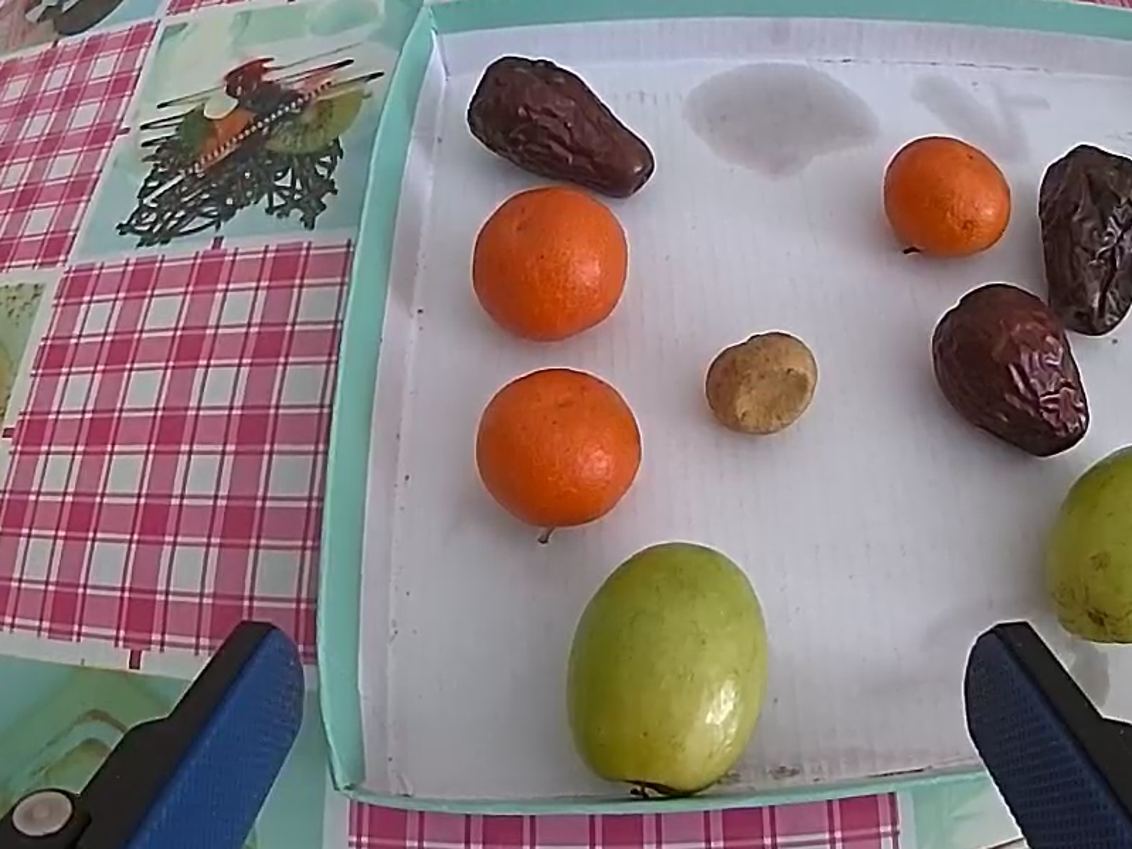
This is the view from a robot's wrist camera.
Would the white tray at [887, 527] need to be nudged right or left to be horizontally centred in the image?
Left.
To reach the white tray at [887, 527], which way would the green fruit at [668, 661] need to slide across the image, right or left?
Right.
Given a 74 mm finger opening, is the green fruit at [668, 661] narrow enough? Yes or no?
Yes.
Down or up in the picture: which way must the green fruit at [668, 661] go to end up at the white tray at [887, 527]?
Up.
